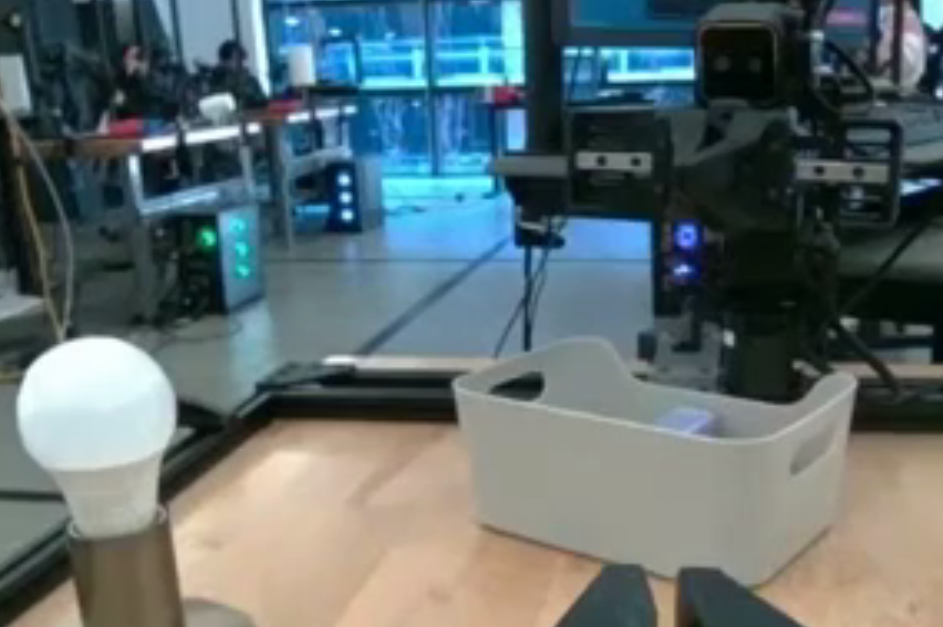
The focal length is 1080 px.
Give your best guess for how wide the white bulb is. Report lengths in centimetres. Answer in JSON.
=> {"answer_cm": 5.3}
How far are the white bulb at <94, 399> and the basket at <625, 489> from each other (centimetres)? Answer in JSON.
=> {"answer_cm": 25.3}
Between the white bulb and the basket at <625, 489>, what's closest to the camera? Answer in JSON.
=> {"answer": "white bulb"}
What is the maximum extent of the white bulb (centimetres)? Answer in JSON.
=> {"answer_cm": 7.8}
